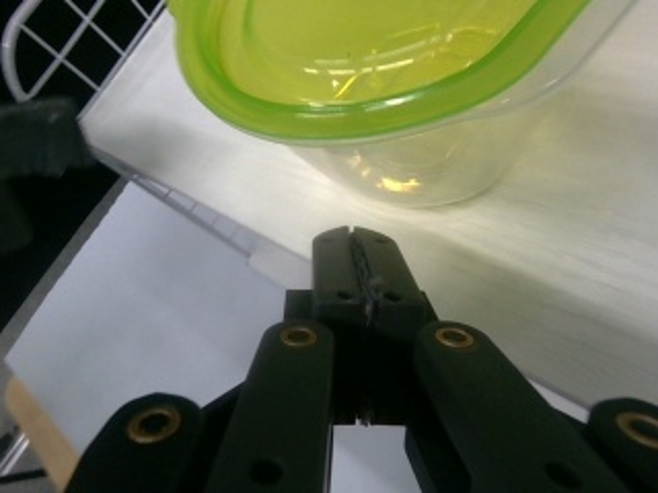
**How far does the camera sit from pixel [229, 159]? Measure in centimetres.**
18.7

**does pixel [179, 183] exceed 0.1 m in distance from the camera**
Yep

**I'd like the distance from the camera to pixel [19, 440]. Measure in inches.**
48.3

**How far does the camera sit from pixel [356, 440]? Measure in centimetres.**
31.0

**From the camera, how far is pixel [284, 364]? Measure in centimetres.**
6.4

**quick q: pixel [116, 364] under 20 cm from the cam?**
Nope

